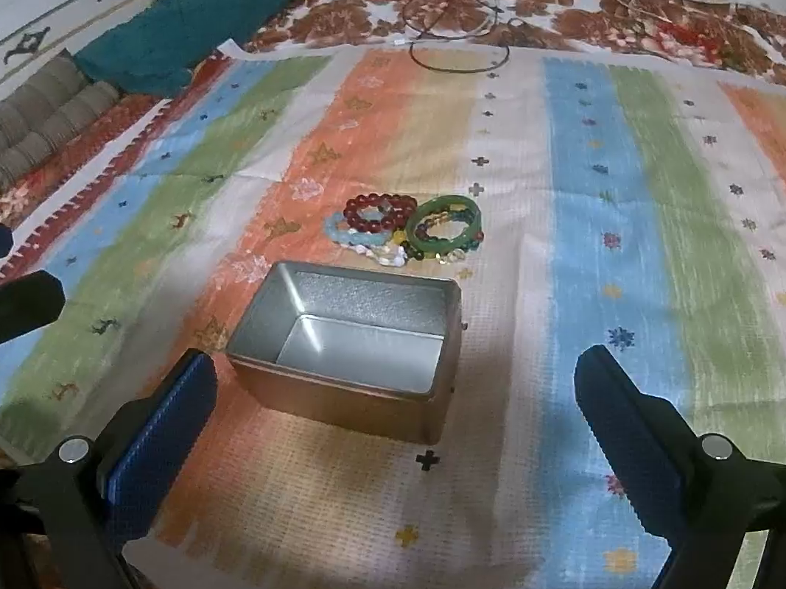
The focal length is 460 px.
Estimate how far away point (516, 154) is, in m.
0.516
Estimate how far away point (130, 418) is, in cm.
7.6
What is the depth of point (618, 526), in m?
0.215
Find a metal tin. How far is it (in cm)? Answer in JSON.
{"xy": [357, 350], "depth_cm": 34.0}
